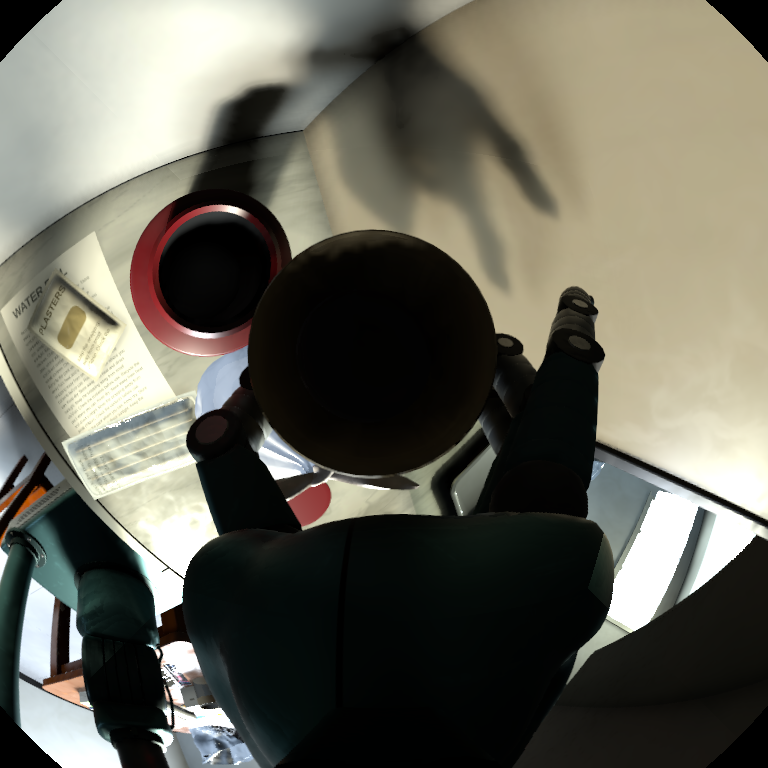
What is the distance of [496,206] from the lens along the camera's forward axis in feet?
0.519

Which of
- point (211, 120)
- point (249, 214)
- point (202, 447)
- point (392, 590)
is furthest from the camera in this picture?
point (211, 120)

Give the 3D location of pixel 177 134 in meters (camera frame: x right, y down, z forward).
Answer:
(-0.178, -0.215, 0.151)

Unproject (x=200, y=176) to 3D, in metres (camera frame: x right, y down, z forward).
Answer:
(-0.192, -0.217, 0.222)

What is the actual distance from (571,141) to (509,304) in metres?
0.117

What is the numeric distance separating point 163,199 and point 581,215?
0.356 meters

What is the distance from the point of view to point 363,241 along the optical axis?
9.6 cm

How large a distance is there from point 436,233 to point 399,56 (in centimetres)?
15.2

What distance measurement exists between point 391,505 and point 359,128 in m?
0.579

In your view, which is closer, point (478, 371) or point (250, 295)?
point (478, 371)

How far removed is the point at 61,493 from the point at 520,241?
2.054 ft

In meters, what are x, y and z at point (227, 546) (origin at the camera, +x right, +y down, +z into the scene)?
(-0.028, 0.029, 0.043)

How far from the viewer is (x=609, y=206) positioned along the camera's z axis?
0.338 ft

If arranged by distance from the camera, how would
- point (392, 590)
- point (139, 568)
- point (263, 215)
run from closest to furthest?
point (392, 590), point (263, 215), point (139, 568)

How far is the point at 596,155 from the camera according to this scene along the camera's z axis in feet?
0.301

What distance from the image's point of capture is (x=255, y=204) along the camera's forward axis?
12.7 cm

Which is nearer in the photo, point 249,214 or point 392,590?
point 392,590

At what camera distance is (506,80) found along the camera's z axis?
0.097m

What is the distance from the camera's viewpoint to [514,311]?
19.1 cm

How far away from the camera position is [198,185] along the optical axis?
8.85 inches

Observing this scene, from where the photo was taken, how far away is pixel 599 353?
70 mm

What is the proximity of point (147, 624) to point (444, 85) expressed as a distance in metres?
0.719

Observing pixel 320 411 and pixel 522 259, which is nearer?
pixel 320 411
